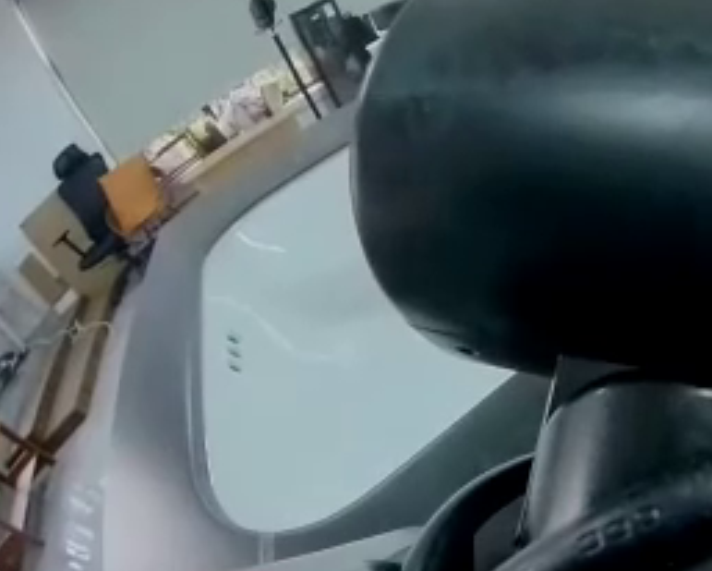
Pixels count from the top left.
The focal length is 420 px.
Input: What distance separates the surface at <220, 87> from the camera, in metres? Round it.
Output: about 3.80 metres
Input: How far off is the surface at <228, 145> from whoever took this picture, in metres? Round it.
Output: about 3.19 metres
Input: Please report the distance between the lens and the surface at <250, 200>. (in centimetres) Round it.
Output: about 61 centimetres
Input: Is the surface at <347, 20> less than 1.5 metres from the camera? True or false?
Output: false
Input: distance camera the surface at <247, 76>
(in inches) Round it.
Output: about 150 inches
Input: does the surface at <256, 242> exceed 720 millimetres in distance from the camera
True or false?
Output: false
